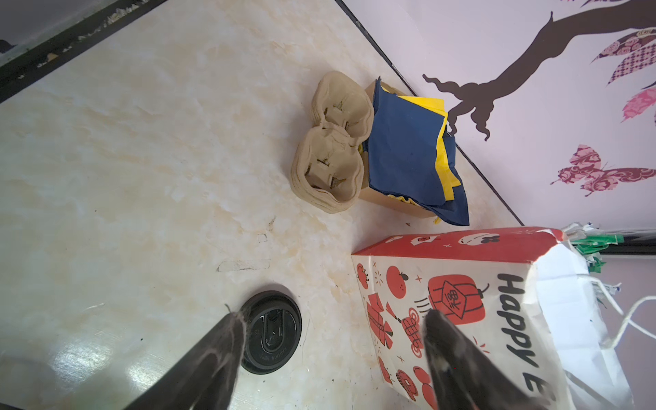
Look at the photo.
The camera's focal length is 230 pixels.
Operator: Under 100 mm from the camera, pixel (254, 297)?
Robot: Nope.
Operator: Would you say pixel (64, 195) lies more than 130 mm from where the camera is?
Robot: Yep.
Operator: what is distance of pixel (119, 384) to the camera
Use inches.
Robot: It's 9.2 in away.
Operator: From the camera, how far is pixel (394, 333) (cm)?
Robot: Around 31.7 cm.
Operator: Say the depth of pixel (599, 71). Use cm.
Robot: 44.2 cm, roughly.
